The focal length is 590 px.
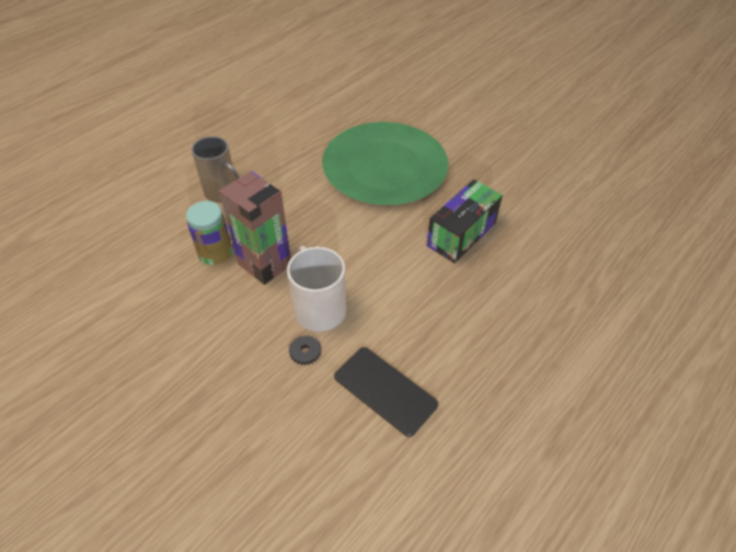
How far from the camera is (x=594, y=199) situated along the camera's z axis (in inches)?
46.17

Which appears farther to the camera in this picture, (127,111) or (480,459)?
(127,111)

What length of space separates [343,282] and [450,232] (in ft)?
0.726

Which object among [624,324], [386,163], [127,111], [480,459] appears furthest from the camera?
[127,111]

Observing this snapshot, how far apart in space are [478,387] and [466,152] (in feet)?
1.835

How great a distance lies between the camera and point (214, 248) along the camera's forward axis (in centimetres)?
102.3

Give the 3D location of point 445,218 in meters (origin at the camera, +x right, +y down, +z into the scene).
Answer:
(0.135, -0.100, 1.032)

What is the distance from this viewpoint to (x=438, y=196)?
1.176 m

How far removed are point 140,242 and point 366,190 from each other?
1.418ft

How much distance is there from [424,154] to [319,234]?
30.5 cm

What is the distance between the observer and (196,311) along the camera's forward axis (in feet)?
3.279

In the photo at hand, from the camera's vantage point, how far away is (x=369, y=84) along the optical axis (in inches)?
55.70

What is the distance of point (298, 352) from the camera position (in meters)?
0.938

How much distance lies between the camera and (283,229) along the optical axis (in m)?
0.984

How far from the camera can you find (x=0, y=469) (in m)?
0.833

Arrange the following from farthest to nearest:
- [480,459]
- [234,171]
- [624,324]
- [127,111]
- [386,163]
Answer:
[127,111] > [386,163] > [234,171] > [624,324] > [480,459]

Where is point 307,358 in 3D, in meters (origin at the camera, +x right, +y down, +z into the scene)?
(-0.094, 0.129, 0.931)

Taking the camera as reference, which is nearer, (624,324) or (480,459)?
(480,459)

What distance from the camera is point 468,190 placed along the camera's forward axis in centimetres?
107.8

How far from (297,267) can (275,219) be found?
8.4 cm

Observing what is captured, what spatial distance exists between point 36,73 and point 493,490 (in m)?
1.375

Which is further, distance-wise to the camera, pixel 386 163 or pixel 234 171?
pixel 386 163

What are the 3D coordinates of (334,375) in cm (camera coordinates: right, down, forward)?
(-5.1, 15.2, 91.6)
